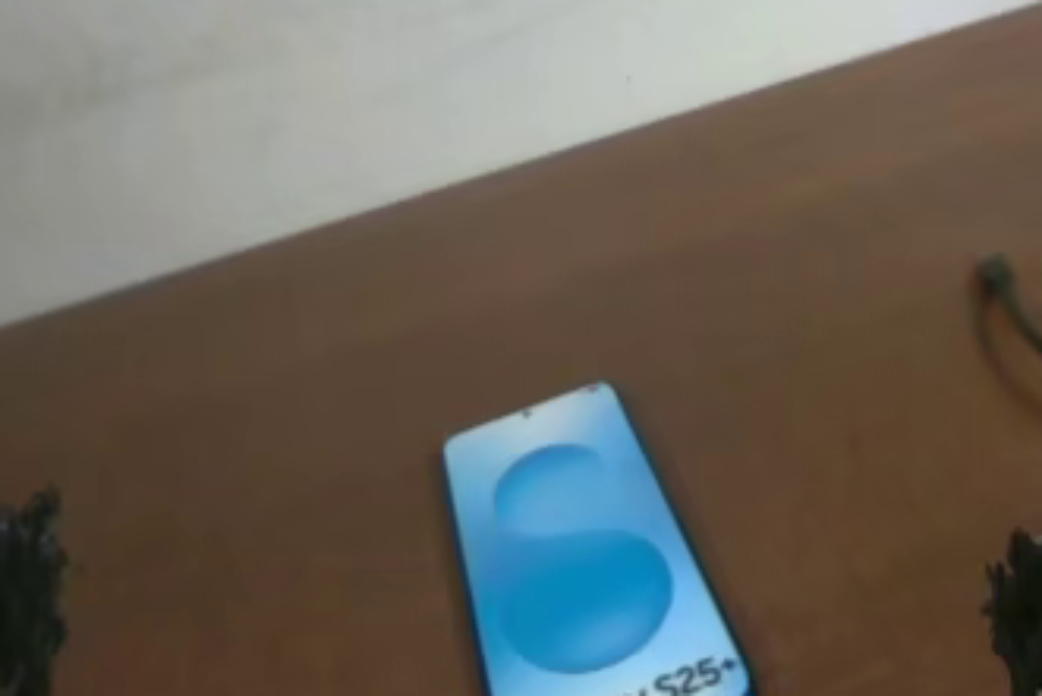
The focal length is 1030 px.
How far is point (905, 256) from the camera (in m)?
0.454
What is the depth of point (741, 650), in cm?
29.8
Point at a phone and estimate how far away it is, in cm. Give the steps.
Position in the image: (605, 644)
Opposite edges: (477, 622), (687, 545)
Size in the image = √((687 - 477)² + (622 - 545)²) = 224 px
Actual size ≈ 7.2 cm
Depth = focal length · actual size / size in the image = 1030 · 7.2 / 224 = 33.1 cm
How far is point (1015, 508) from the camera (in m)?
0.321
